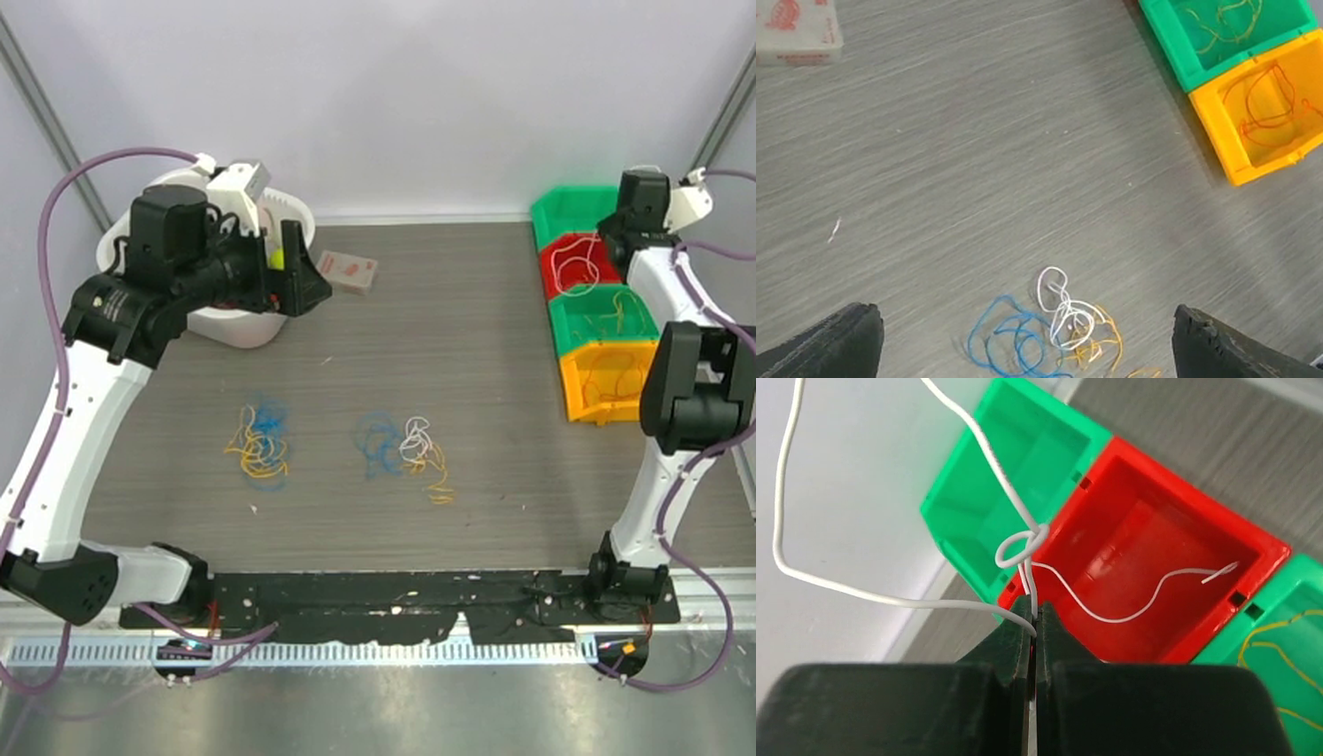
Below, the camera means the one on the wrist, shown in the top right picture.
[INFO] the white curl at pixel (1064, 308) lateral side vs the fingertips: Right.
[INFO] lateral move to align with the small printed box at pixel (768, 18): 226 millimeters left.
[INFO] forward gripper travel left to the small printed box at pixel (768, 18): 364 millimeters.
